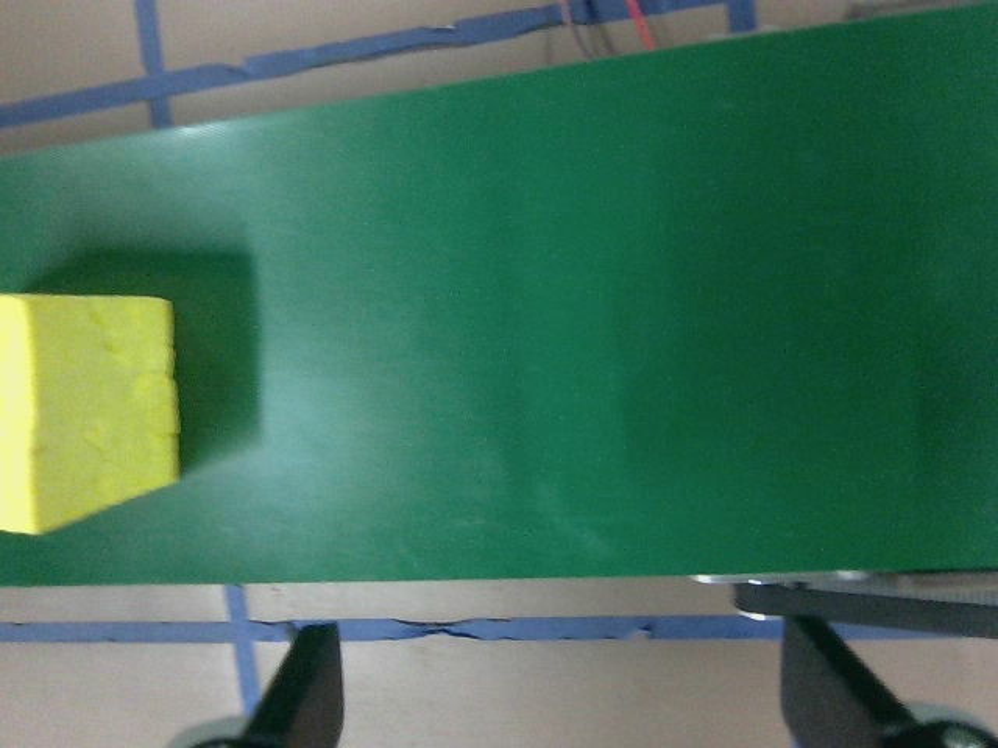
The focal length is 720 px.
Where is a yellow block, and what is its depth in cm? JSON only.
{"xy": [88, 390], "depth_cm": 20.9}
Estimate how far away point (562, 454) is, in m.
0.217
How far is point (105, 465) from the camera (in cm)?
21.4
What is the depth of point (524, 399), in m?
0.218
